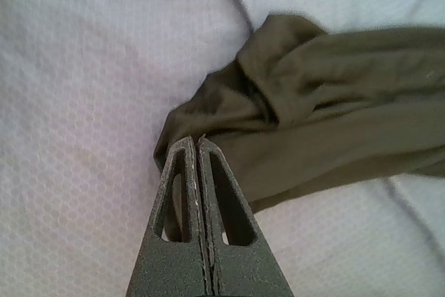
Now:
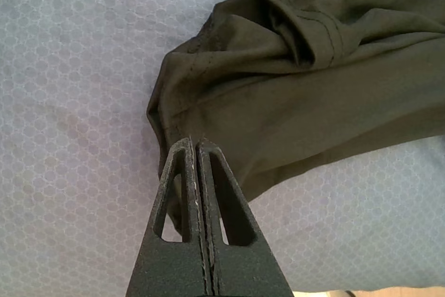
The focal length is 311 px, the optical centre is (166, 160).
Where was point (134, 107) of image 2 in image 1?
[143, 150]
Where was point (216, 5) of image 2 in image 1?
[208, 74]
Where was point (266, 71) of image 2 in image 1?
[244, 128]
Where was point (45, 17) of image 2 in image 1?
[77, 80]
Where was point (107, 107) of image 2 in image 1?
[122, 150]
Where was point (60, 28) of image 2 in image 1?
[88, 88]
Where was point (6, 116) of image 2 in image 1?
[42, 154]
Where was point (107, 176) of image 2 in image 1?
[119, 204]
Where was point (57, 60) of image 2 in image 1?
[84, 112]
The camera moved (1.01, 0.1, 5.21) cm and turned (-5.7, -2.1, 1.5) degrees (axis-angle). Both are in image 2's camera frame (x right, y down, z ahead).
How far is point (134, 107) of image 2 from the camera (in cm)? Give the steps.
Same point in image 1: (143, 150)
Lens distortion: small
With the camera's turn undone = (143, 150) rotated by (5.7, 2.1, -1.5) degrees = (154, 119)
Parallax in x = 154 - 134 = 20 px
Pixels from centre = 154 - 166 = -12 px
Depth = (focal length * move right - pixels from centre * move ahead) / parallax = (311 * 1.01 - (-12) * 5.21) / 20 = (314.11 - (-62.52)) / 20 = 376.63 / 20 = 18.8 cm
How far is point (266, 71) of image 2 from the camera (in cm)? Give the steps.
Same point in image 1: (244, 128)
Lens distortion: small
With the camera's turn undone = (244, 128) rotated by (5.7, 2.1, -1.5) degrees = (256, 94)
Parallax in y = 94 - 71 = 23 px
Pixels from centre = 94 - 160 = -66 px
Depth = (focal length * move down - pixels from centre * move ahead) / parallax = (311 * 0.1 - (-66) * 5.21) / 23 = (31.1 - (-343.86)) / 23 = 374.96 / 23 = 16.3 cm
